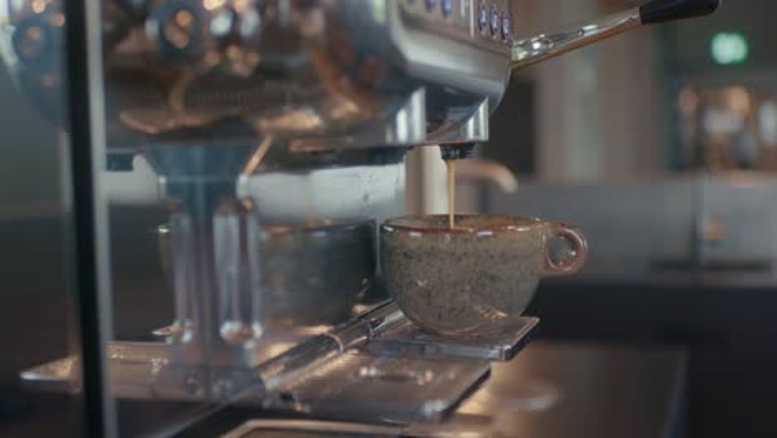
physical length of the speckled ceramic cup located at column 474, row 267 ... 4.2 inches.
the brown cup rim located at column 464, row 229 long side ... 3.4 inches.
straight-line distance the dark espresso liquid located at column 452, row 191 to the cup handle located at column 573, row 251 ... 2.9 inches.
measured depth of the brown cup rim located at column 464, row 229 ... 27.9 inches.
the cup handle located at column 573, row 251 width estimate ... 0.9 inches.
